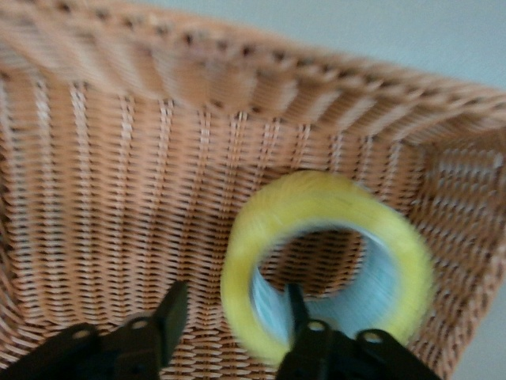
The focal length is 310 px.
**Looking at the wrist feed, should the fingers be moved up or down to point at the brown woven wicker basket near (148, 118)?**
up

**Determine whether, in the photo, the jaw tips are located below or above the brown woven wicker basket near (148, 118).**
below

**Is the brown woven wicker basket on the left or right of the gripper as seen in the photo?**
left

